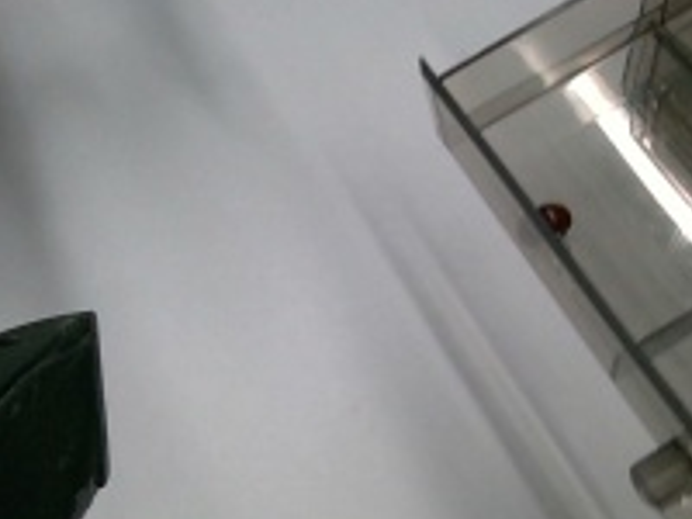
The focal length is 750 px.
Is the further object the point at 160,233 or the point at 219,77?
the point at 219,77

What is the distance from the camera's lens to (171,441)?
0.215 metres

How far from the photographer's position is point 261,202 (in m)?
0.245

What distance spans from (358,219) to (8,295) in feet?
0.385

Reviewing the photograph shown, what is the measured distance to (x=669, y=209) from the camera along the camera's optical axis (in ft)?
0.694

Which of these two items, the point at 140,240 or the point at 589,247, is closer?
the point at 589,247

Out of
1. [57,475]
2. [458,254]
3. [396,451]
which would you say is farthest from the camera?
[458,254]

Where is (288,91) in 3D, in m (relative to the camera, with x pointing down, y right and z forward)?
(-0.058, -0.019, 0.263)

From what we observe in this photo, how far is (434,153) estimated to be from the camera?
0.239 meters

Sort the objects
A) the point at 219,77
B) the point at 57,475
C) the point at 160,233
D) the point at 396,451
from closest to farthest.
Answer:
the point at 57,475 → the point at 396,451 → the point at 160,233 → the point at 219,77

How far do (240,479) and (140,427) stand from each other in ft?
0.116

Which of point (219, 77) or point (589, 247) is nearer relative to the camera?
point (589, 247)

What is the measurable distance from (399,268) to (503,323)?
0.116 ft

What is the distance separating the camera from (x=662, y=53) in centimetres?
20.5

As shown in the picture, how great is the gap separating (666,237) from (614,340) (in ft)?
0.265

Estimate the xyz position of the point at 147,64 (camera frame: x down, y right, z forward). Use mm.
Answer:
(-72, -73, 284)

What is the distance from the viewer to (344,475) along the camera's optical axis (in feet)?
0.656

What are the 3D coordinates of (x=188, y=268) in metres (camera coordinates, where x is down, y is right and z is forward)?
(0.003, -0.049, 0.240)

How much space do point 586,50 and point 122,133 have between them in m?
0.162

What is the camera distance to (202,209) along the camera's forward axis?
0.817 ft

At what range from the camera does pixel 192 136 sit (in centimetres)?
26.4

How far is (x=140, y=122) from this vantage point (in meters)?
0.272

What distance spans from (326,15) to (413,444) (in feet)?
0.521
